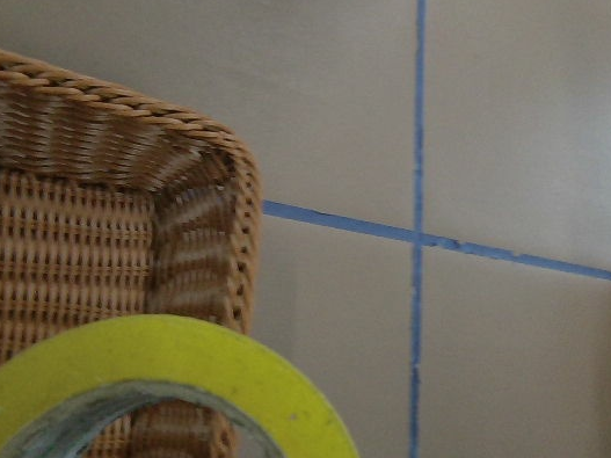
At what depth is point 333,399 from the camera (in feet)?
1.282

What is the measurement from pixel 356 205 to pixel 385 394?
0.481 feet

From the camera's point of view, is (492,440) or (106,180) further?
(492,440)

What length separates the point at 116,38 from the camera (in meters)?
0.325

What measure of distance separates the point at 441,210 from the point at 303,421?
373 mm

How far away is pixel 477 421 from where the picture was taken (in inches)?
18.53

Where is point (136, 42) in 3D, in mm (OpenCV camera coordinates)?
(-106, -117, 332)

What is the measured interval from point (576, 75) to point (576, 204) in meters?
0.151

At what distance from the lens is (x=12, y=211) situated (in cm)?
27.6

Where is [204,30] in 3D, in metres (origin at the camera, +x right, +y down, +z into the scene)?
(-0.068, -0.134, 0.359)

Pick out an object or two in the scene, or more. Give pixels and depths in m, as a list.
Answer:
- basket [224,160]: 0.288 m
- tape [169,360]: 0.126 m

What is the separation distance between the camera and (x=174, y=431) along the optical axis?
282 millimetres

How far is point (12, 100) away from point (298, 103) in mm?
204

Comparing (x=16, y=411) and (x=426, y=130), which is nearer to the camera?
(x=16, y=411)

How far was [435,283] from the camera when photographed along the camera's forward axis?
46.0 cm

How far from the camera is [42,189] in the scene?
11.17 inches

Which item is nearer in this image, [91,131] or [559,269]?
[91,131]

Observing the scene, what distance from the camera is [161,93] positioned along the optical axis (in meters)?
0.338
